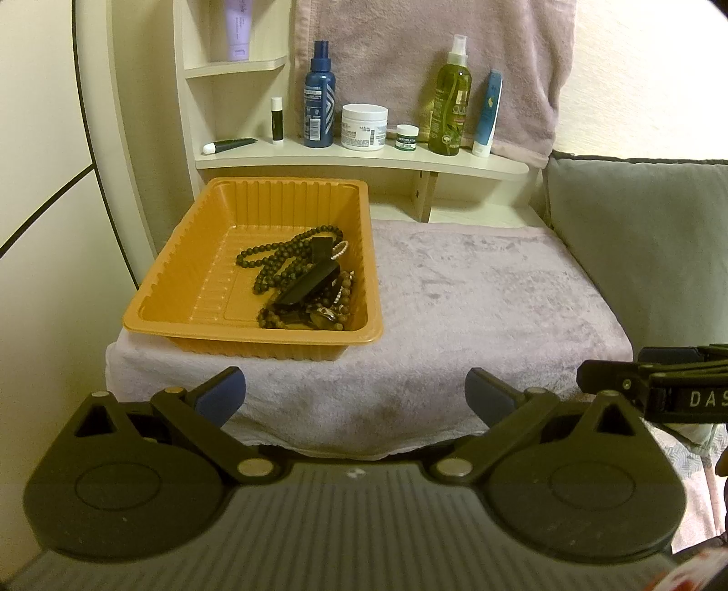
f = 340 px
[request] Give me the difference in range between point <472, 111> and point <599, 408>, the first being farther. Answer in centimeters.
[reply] By about 35.9 centimetres.
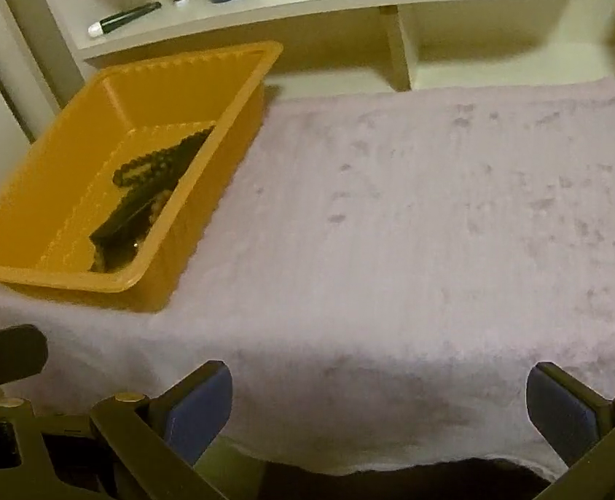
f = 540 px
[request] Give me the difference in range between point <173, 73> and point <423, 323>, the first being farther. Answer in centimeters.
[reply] By about 17.8 centimetres.
